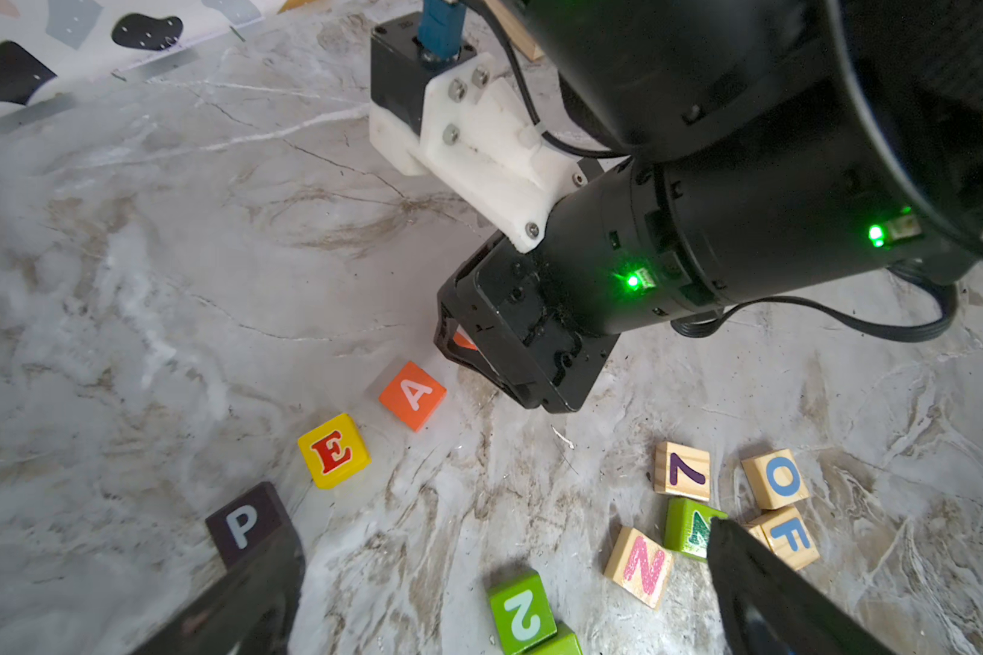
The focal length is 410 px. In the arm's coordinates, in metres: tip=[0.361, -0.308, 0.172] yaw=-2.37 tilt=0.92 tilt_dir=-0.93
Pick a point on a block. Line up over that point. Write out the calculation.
Block: pixel (523, 614)
Spot straight below the gripper: (464, 529)
Offset right in the image ≈ 0.032 m
Offset up in the image ≈ -0.038 m
Image right, in the arm's axes = (cos(yaw), sin(yaw)) = (cos(-2.37), sin(-2.37)) = (-0.717, -0.697)
Image up, in the arm's axes = (-sin(yaw), cos(yaw)) = (0.697, -0.717)
Move = offset right × image right + offset up × image up = 0.032 × (-0.717, -0.697) + (-0.038) × (0.697, -0.717) = (-0.049, 0.005) m
Goal = tip + move = (0.361, -0.308) + (-0.049, 0.005) = (0.312, -0.303) m
Distance to move = √((-0.049)² + 0.005²) = 0.049 m
Lined up already (within 0.02 m)? 0.049 ≥ 0.02, so no
